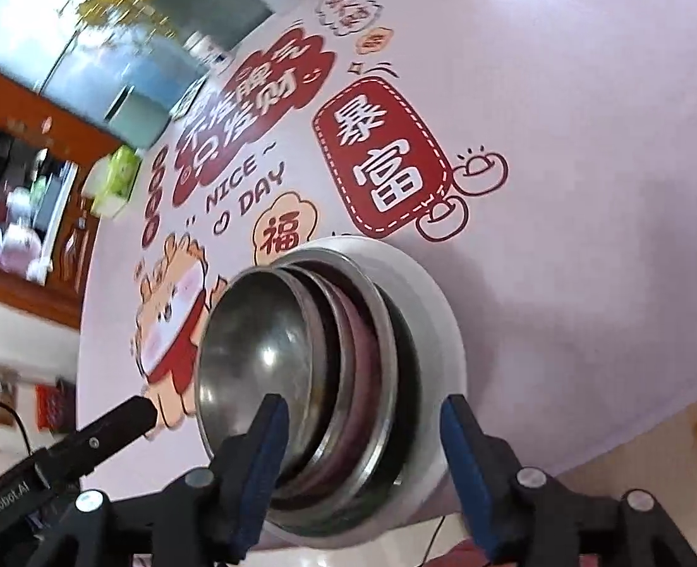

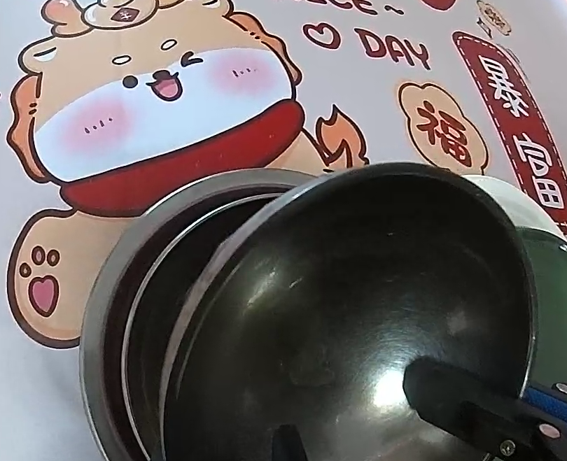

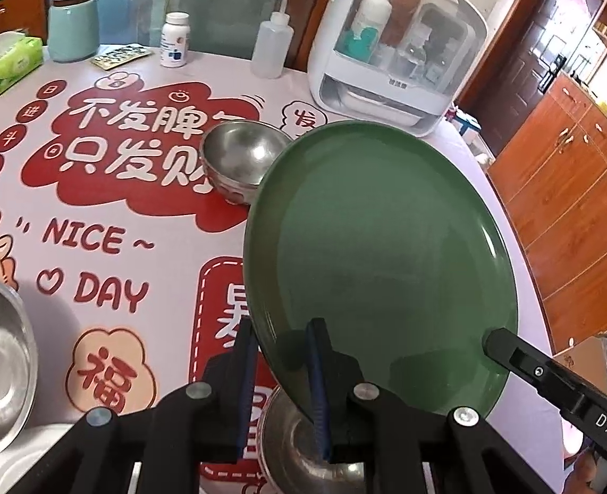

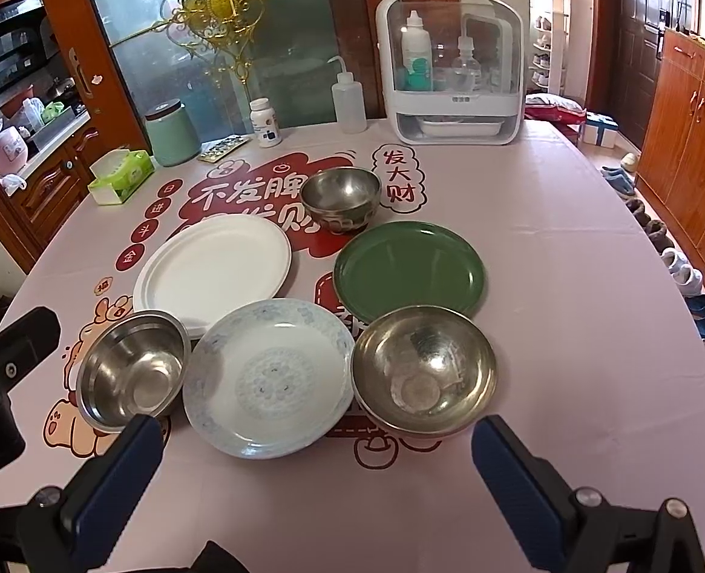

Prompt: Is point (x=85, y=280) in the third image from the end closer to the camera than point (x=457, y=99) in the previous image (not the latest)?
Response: yes

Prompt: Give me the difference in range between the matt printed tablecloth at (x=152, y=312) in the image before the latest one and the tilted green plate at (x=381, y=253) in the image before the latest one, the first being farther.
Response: 11.0 cm

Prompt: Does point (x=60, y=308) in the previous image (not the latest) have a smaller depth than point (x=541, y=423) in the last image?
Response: yes

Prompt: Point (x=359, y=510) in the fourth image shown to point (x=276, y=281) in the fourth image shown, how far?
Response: 27.9 cm

